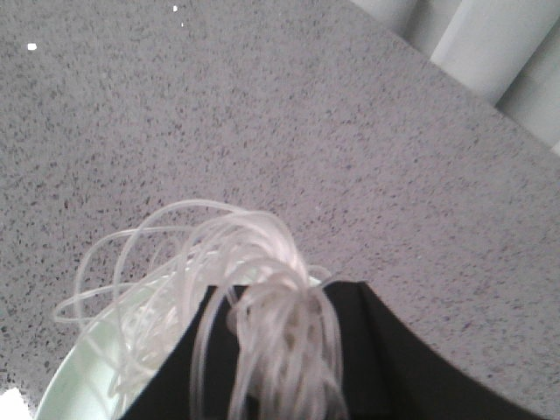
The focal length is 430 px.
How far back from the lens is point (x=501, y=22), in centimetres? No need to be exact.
35
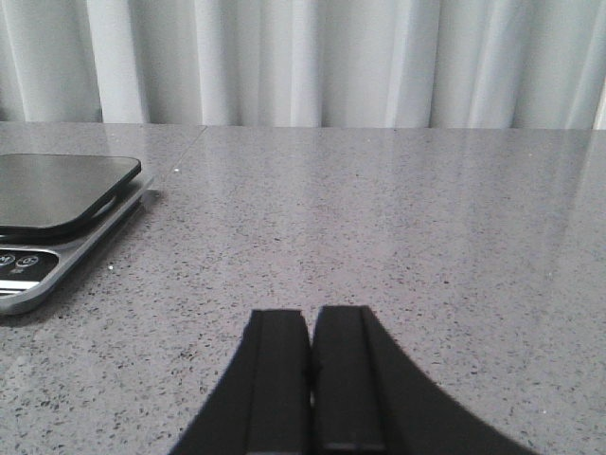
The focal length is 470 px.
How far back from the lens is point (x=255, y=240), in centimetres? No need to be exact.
36
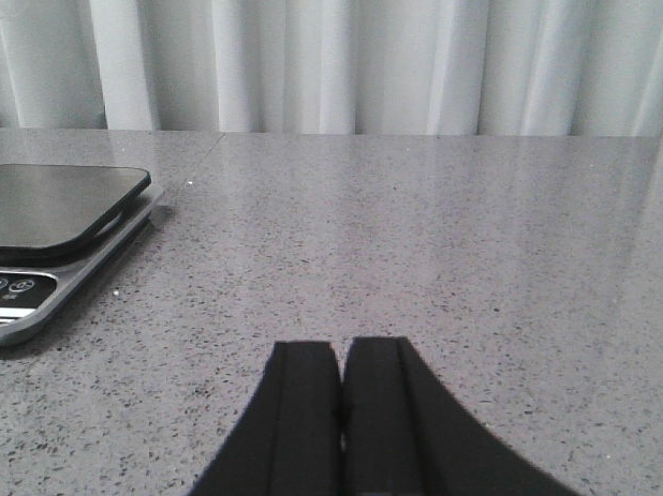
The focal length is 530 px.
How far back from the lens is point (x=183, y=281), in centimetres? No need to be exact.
33
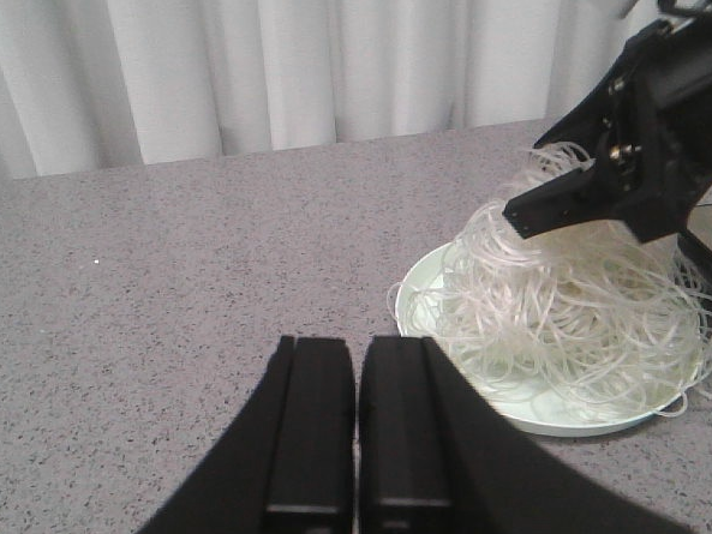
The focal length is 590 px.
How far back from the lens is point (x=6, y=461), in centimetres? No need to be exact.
33
